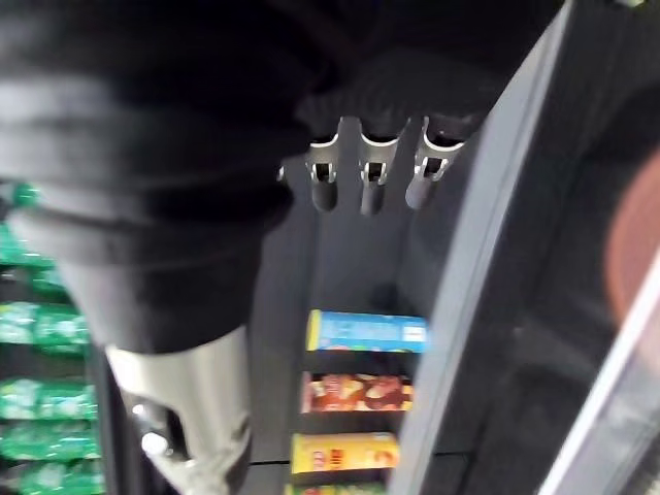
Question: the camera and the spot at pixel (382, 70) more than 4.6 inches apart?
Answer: no

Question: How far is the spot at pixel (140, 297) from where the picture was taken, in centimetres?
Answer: 7.2 centimetres

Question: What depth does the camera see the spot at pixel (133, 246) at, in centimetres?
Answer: 6.1 centimetres

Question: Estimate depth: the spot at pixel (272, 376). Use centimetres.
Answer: 72.8 centimetres

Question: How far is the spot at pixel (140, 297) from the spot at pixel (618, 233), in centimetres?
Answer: 72.2 centimetres

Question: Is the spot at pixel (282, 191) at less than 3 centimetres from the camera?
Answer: no

